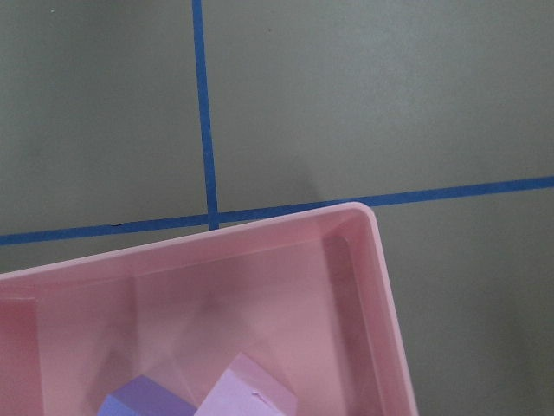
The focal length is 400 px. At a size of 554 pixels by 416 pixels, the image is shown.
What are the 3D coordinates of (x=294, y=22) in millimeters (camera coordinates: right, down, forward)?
(18, -189, 410)

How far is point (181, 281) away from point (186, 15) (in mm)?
278

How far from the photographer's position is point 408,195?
0.372 metres

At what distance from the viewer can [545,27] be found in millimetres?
387

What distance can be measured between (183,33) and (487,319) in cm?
40.6

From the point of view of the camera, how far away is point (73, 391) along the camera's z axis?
0.365 m

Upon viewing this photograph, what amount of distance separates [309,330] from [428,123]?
22.4 centimetres

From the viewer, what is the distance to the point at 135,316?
1.221ft

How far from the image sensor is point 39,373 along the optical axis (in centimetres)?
36.9

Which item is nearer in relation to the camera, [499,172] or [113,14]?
[499,172]

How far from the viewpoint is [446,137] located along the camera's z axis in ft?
1.240

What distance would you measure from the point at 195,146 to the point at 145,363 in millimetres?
210

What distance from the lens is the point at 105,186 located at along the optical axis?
0.400m

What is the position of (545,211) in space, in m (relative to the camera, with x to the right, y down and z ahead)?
(0.243, 0.004, 0.360)

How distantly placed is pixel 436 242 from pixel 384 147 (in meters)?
0.100

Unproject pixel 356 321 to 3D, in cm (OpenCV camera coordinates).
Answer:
(7.0, 10.3, 35.5)

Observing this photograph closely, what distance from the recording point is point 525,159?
368 mm

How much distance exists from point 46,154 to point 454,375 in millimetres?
444

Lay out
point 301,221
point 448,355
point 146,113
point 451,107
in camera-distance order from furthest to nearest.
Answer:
point 146,113
point 451,107
point 448,355
point 301,221

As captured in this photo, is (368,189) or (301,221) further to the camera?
(368,189)

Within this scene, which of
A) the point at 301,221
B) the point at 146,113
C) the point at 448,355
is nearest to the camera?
the point at 301,221

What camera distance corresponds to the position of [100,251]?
0.390 metres

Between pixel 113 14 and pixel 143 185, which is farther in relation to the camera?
pixel 113 14
